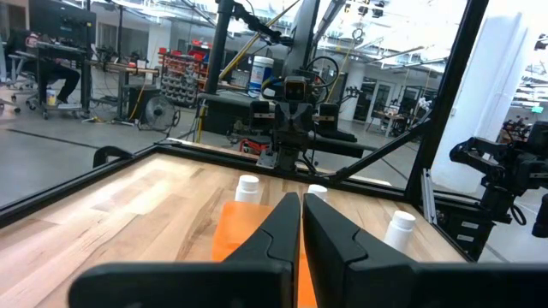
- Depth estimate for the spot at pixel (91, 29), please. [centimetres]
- The spot at pixel (91, 29) sits about 352.1 cm away.
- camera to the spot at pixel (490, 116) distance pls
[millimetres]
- The depth is 3156 mm.
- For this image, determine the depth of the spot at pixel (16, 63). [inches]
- It's about 131.5 in away.
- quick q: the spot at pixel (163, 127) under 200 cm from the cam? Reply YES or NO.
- NO.
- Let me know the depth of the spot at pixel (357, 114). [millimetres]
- Looks like 4825 mm.
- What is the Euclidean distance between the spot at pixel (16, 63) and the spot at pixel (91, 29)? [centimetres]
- I get 94.5 cm.
